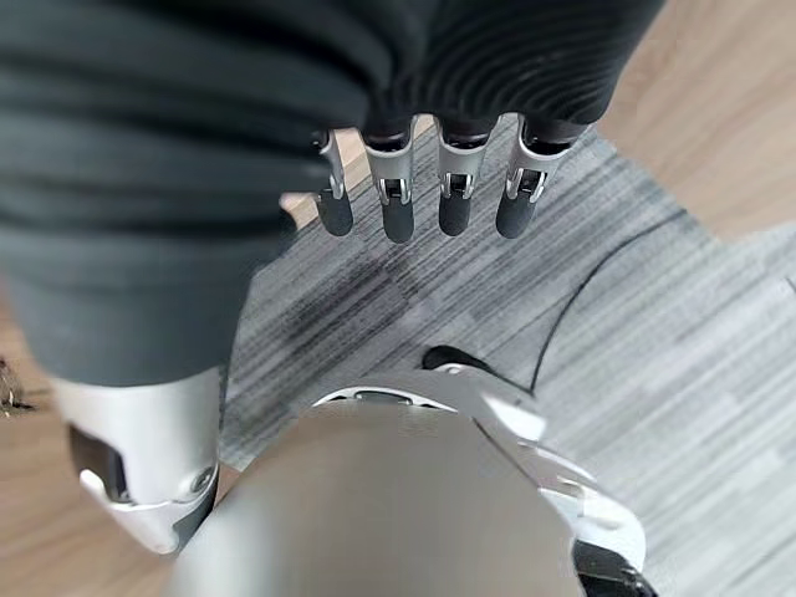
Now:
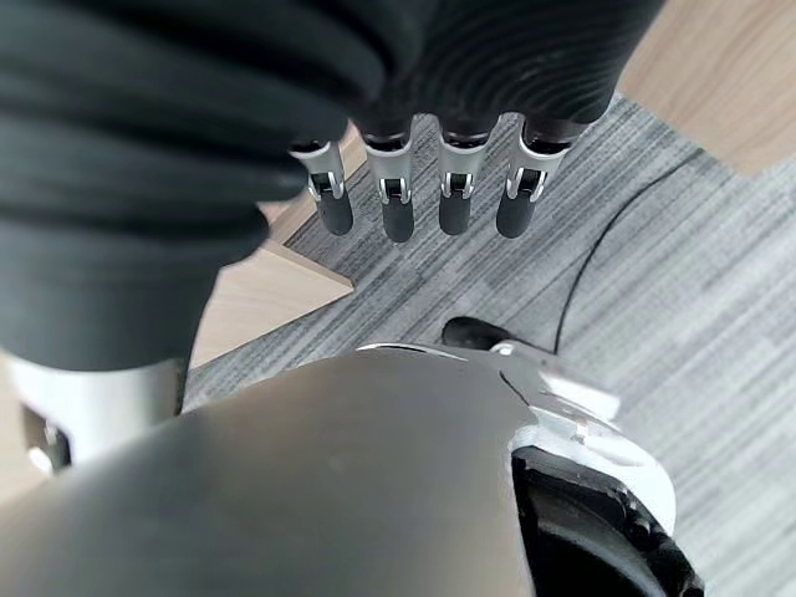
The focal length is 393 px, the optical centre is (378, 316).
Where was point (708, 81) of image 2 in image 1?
[701, 148]
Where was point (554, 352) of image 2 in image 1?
[529, 390]
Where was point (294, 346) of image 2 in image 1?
[270, 358]
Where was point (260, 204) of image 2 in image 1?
on the gripper
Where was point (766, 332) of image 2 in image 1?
[730, 389]
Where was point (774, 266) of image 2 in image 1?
[742, 327]
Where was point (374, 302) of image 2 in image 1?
[358, 323]
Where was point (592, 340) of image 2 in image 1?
[568, 381]
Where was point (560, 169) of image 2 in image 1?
[552, 212]
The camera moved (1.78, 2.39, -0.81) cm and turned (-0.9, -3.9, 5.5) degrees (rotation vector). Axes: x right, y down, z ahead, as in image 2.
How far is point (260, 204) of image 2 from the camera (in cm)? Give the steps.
In image 1: it moves with the camera, so can't triangulate
Depth by eye ≈ 6.6 cm
